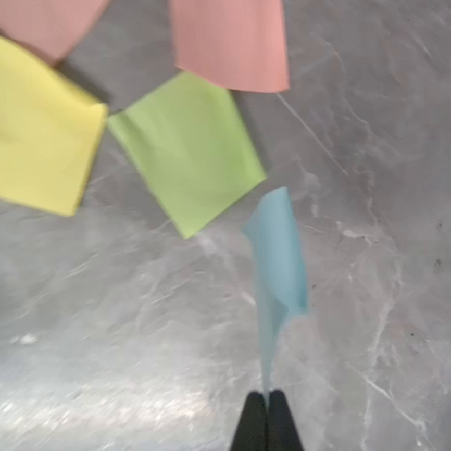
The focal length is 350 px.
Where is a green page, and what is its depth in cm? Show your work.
Position in the image: (189, 150)
Endpoints: (144, 181), (240, 115)
Apparent size = √((240 - 144)² + (181 - 115)²) = 116 px
Real size ≈ 6.5 cm
Depth = focal length · real size / apparent size = 350 · 6.5 / 116 = 19.6 cm
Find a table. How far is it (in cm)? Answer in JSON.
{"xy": [445, 285], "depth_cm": 24.6}
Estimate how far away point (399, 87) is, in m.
0.235
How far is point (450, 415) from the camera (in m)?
0.248
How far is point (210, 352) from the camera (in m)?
0.209
